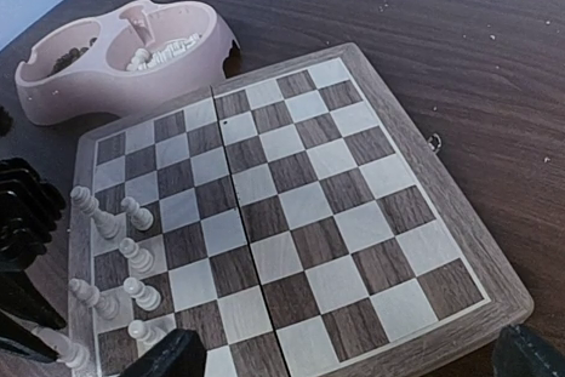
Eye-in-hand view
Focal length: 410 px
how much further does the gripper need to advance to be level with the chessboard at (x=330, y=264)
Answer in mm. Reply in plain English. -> Looking down the gripper's axis, the fingertips are behind the chessboard at (x=330, y=264) by 127 millimetres.
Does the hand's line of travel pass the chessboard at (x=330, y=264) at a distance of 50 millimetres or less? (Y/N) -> N
